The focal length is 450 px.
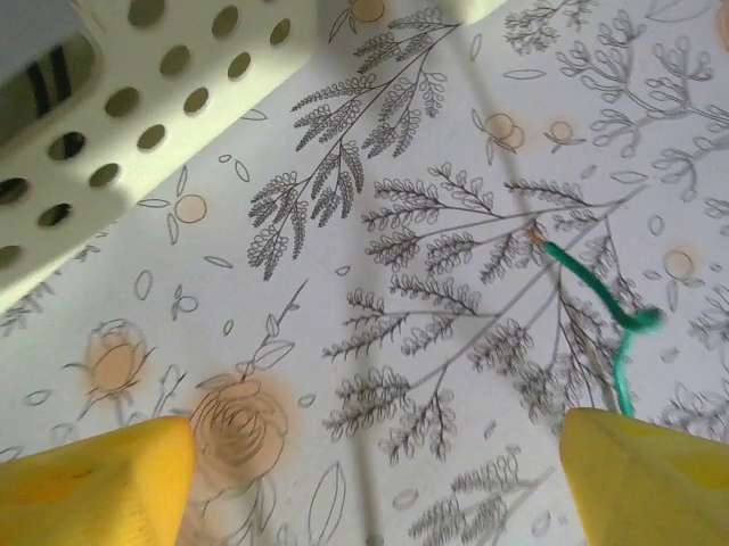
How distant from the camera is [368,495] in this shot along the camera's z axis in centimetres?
11.7

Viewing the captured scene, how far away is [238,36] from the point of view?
0.11m

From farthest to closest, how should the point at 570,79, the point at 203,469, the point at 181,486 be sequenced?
the point at 570,79 → the point at 203,469 → the point at 181,486

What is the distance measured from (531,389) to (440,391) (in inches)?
1.02

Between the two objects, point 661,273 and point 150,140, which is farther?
point 661,273

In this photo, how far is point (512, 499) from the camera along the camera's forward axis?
0.388 feet

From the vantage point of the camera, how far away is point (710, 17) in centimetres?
15.4

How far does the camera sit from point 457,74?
145mm

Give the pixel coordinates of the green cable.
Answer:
[591, 282]

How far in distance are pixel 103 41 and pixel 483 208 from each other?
0.10 m

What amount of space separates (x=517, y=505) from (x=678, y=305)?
76mm

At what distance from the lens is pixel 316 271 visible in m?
0.13

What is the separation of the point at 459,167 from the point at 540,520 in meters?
0.10

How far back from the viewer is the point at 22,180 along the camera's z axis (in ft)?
0.30

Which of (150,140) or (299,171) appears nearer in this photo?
(150,140)

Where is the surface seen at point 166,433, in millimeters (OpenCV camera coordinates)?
(-39, 31, 84)

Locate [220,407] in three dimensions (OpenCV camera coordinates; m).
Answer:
(-0.040, 0.036, 0.119)

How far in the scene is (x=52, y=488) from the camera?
0.07 meters
